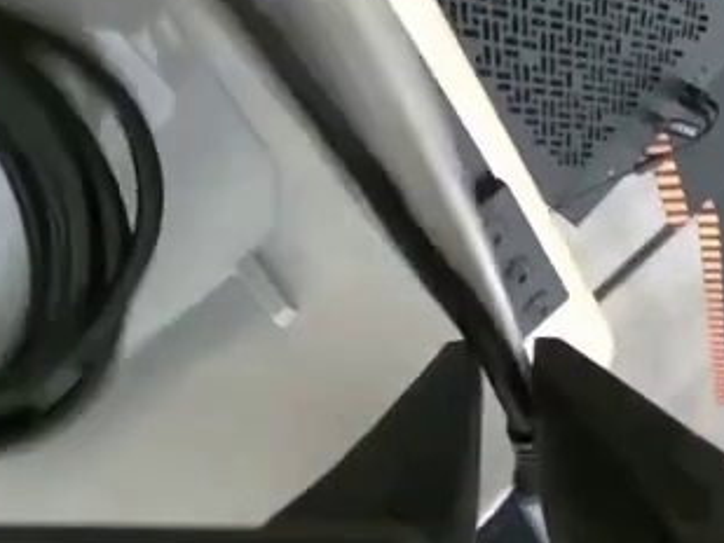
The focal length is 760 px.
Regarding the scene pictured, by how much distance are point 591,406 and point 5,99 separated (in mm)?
98

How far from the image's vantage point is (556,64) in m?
0.572

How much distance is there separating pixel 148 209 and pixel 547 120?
0.511m

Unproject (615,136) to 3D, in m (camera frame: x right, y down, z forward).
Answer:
(0.228, -0.121, 0.662)

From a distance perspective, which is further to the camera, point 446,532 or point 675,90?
point 675,90

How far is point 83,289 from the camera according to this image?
142 mm

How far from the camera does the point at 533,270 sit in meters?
0.195

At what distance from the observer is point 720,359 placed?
269.4cm

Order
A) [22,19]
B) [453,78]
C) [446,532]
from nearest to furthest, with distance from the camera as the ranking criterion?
[446,532] < [22,19] < [453,78]

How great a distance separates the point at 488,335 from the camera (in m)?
0.097

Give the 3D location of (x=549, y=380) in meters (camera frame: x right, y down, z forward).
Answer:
(0.022, 0.013, 0.090)

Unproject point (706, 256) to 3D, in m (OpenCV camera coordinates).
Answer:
(1.016, -0.044, 2.159)

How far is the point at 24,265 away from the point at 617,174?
2.090ft

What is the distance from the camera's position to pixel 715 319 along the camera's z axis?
2472 mm

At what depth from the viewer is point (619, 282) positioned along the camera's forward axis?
199.9 cm

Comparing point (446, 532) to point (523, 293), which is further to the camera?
point (523, 293)

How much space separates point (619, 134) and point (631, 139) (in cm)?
2.0

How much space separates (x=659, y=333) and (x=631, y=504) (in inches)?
95.80

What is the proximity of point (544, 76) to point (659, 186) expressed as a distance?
1354 millimetres

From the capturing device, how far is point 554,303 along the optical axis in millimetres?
209

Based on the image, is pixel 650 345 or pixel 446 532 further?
pixel 650 345

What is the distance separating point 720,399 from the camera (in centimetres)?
293.6

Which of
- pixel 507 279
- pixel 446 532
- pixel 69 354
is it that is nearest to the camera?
pixel 446 532
